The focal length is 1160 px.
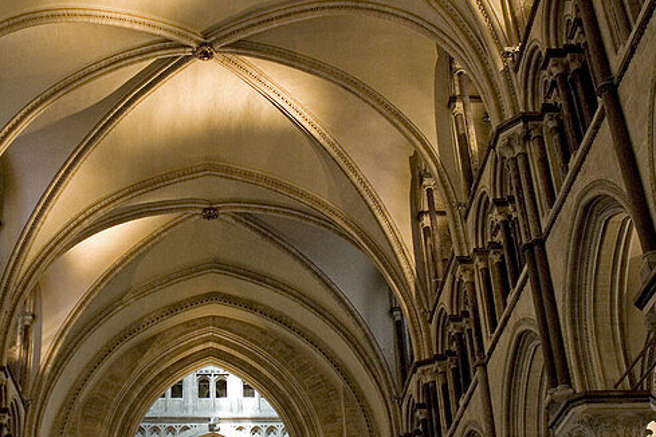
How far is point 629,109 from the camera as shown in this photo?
12.3 meters

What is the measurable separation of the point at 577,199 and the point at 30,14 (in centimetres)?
1025

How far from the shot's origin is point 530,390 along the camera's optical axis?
677 inches

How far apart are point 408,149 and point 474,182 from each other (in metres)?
4.24

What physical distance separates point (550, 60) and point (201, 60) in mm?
9776

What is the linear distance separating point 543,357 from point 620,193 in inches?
118

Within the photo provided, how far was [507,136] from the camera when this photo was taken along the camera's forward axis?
1656 centimetres

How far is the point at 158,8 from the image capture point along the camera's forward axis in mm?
21573

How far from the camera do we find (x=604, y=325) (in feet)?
46.5

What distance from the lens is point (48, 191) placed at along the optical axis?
23471 millimetres

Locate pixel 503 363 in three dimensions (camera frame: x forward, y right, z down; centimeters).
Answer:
(1755, 262, 218)

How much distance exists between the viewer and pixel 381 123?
23.6 meters

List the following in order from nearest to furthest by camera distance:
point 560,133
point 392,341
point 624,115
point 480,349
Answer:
point 624,115
point 560,133
point 480,349
point 392,341

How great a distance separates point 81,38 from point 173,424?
1921cm

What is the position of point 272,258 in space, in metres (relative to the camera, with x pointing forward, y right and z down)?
(29.80, -1.43, 1.02)

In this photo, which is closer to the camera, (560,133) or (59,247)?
(560,133)

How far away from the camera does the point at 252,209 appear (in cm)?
2735

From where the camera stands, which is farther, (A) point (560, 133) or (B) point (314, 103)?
(B) point (314, 103)

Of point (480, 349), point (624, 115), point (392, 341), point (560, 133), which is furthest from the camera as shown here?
point (392, 341)

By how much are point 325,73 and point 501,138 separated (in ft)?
21.7

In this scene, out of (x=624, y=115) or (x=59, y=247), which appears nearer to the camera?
(x=624, y=115)

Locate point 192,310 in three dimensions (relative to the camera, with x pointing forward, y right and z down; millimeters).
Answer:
(31611, -3733, 2529)

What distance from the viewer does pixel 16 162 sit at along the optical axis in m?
23.6
